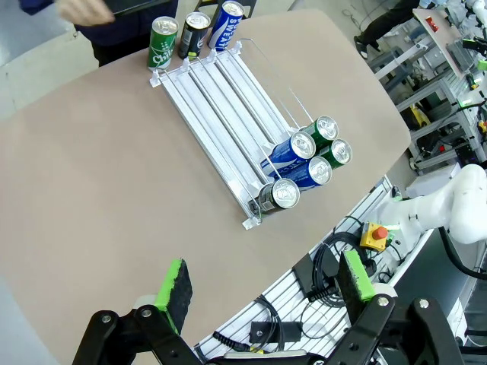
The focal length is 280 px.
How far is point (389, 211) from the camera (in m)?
0.85
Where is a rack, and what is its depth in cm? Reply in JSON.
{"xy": [232, 117], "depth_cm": 59.5}
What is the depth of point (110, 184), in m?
0.48
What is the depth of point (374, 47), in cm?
241.8
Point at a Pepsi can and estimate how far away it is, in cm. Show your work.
Location: (288, 155)
Opposite edges: (280, 144), (295, 166)
Size in pixels = √((295 − 280)² + (166 − 144)²) = 27 px
Actual size ≈ 4.9 cm
Depth = focal length × actual size / size in pixels = 280 × 4.9 / 27 = 50.8 cm
